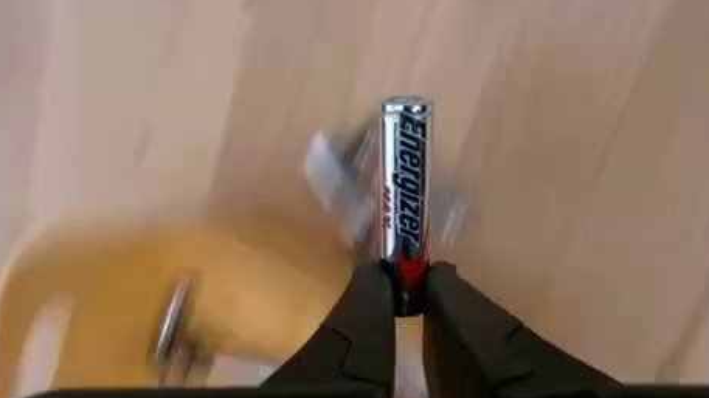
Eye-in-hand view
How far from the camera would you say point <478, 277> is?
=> 19.5 cm.
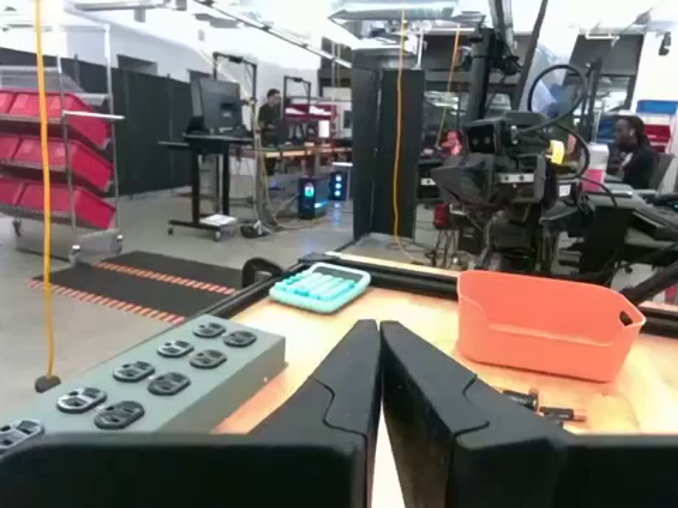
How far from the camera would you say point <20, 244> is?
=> 403.7 cm.
